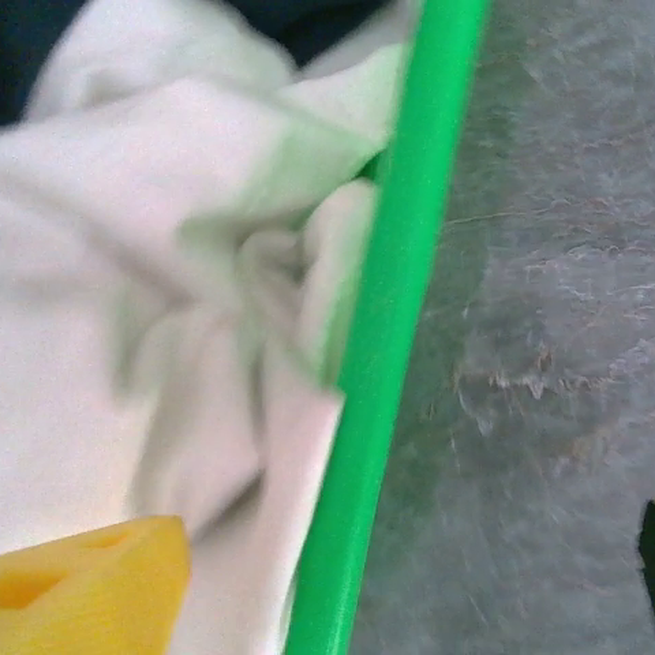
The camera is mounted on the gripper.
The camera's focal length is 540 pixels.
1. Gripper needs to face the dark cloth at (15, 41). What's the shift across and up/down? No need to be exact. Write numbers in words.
left: six inches, then up: three inches
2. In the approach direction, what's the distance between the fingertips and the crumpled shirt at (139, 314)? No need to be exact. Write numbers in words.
three inches
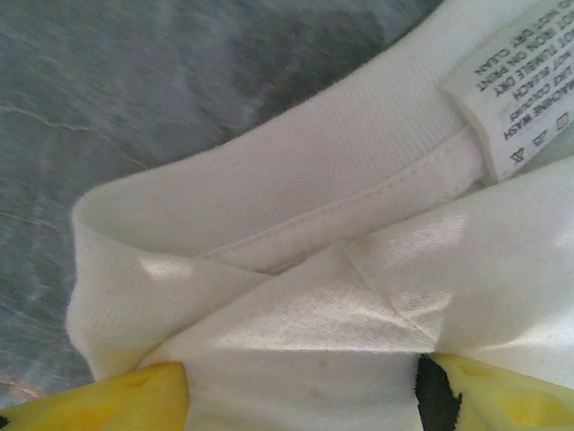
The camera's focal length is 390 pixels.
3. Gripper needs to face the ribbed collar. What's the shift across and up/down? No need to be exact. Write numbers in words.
right: zero inches, then up: two inches
